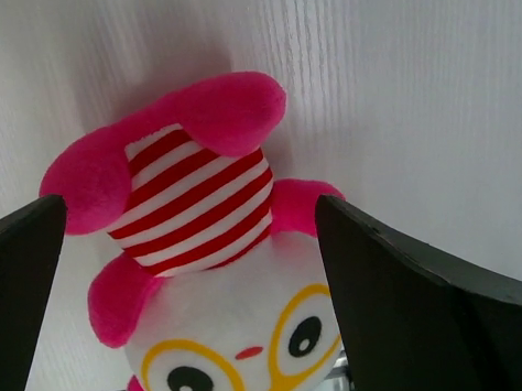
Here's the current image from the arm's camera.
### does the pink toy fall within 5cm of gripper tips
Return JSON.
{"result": false}

